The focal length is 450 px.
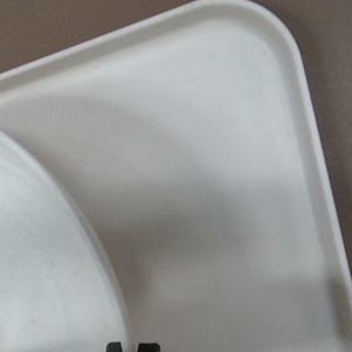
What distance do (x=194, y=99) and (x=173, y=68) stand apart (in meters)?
0.02

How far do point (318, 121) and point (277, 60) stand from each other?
0.03m

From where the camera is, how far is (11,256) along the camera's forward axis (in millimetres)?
182

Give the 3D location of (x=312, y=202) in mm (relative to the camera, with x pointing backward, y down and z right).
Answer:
(-184, 11, 55)

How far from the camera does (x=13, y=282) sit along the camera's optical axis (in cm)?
18.3

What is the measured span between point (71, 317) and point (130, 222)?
0.05m

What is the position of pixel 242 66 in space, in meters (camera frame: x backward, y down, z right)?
(-0.190, -0.045, 0.027)

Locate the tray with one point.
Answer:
(254, 201)

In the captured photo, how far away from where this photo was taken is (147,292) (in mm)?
205

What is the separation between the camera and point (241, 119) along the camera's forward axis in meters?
0.19

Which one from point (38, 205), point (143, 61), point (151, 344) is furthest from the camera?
point (143, 61)

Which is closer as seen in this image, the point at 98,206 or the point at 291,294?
the point at 291,294

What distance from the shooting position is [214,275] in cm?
19.6

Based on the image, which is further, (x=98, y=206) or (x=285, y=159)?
(x=98, y=206)

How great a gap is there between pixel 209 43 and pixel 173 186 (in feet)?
0.20

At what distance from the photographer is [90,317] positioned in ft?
0.57

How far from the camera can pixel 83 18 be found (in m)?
0.21

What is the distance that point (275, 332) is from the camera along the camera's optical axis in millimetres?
190
